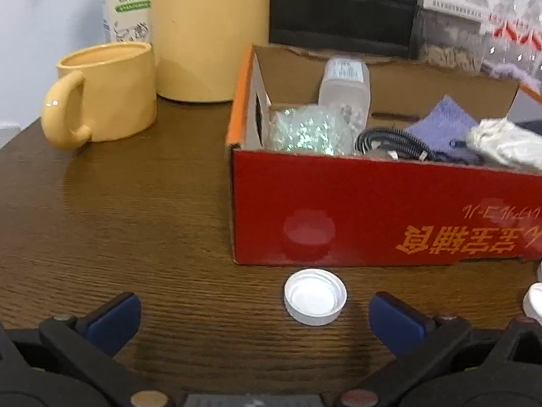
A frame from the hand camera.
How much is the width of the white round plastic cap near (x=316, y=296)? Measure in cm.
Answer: 3.1 cm
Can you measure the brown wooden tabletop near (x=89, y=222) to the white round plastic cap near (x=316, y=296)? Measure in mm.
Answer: 153 mm
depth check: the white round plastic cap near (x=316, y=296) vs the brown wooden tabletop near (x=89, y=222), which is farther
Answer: the brown wooden tabletop
